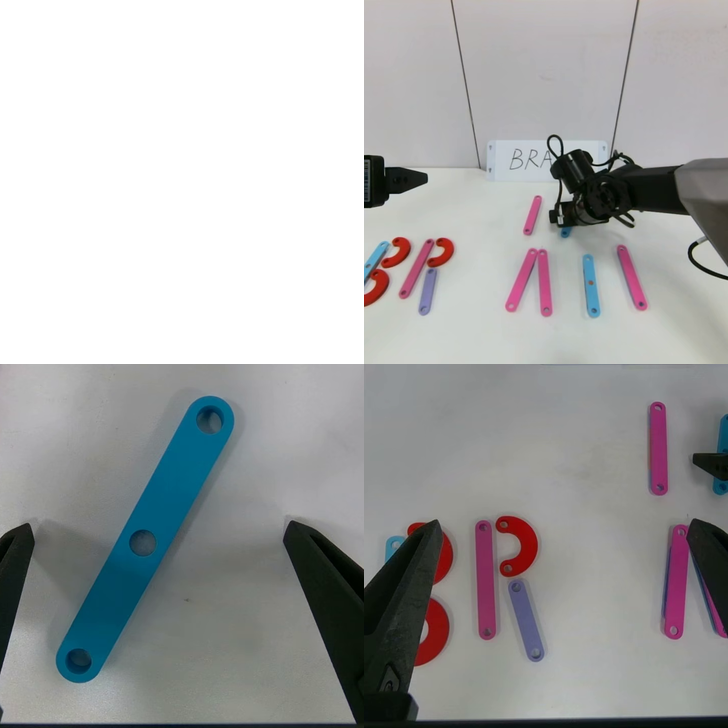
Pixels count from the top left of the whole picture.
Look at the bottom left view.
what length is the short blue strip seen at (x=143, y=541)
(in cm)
around 12 cm
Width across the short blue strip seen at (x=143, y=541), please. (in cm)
around 2 cm
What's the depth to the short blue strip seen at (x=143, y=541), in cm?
around 13 cm
